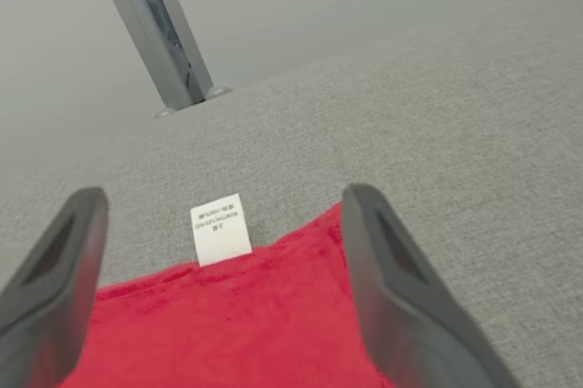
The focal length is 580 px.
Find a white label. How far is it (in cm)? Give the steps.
Location: (220, 230)
Edge pixels: (212, 202), (226, 258)
Apparent size = sqrt((226 - 212)^2 + (258 - 202)^2) = 58 px
Real size: about 2.8 cm
Distance from the camera = focal length * real size / apparent size = 580 * 2.8 / 58 = 28.0 cm
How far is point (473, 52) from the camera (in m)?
0.370
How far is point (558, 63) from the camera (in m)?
0.328
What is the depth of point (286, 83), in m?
0.438
